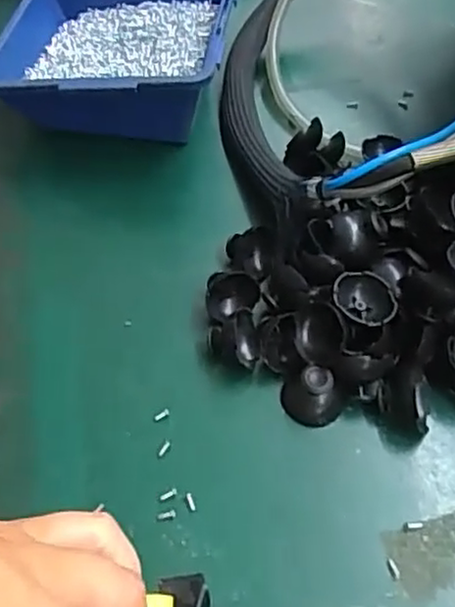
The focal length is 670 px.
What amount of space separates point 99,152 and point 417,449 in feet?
0.80

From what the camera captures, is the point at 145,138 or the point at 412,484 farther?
the point at 145,138

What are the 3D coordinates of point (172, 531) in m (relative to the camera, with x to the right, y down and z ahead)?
(-0.022, 0.088, 0.276)

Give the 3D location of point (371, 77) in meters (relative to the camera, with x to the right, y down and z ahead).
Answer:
(0.104, -0.162, 0.468)

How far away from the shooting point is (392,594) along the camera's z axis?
26.6 cm

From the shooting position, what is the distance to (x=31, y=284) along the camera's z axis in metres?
0.35

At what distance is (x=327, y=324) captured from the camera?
294 millimetres

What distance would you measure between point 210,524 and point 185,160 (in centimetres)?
20.9

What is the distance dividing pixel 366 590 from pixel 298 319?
106 millimetres

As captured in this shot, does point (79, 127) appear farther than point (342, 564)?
Yes

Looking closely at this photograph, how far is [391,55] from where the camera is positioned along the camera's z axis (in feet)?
1.53

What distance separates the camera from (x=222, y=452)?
0.29m

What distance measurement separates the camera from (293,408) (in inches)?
11.89

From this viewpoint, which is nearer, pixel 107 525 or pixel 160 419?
pixel 107 525

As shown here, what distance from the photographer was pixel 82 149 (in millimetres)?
403

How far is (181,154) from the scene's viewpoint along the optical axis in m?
0.40

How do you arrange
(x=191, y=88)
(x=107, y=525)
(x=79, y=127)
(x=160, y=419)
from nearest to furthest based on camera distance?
(x=107, y=525), (x=160, y=419), (x=191, y=88), (x=79, y=127)

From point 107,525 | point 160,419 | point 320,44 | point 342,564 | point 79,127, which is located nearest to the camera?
point 107,525

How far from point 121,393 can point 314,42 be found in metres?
0.30

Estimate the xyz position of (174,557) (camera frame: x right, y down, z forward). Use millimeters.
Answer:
(-21, 96, 271)

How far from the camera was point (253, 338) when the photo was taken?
315 mm

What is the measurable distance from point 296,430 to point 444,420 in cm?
6.5
